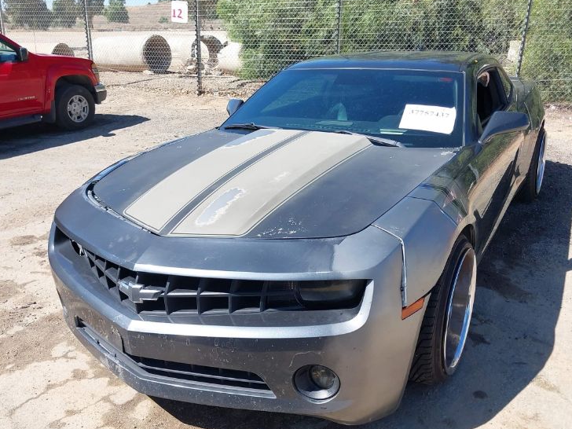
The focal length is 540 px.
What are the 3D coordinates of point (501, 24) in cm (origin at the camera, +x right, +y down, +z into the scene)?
(433, -381, 1067)

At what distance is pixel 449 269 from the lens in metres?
2.36

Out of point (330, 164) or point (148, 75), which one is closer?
point (330, 164)

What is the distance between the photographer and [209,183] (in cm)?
258

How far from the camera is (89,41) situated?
13.3m

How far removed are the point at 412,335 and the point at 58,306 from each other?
2381 mm

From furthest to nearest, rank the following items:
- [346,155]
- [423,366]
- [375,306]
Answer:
1. [346,155]
2. [423,366]
3. [375,306]

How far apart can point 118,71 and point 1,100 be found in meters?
7.99

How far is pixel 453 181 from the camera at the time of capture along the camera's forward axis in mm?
2612

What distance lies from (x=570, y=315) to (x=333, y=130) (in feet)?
6.02

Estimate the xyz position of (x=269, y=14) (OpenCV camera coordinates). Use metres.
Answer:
(-0.35, -4.39, 11.74)

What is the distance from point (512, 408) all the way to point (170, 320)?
162 centimetres

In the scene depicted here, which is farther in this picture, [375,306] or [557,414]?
[557,414]

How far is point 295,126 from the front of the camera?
11.2 feet

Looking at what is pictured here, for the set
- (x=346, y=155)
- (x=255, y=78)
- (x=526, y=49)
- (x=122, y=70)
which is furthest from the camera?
(x=122, y=70)

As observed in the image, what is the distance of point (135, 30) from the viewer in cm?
3094

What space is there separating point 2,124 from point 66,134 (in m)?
0.99

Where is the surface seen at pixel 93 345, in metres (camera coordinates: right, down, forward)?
(-0.87, 0.59, 2.44)

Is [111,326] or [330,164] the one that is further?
[330,164]

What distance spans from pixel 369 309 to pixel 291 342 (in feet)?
0.99

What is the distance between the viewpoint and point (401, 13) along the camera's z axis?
10842 millimetres

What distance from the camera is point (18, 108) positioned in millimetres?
7733

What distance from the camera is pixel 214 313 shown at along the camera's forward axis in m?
2.03
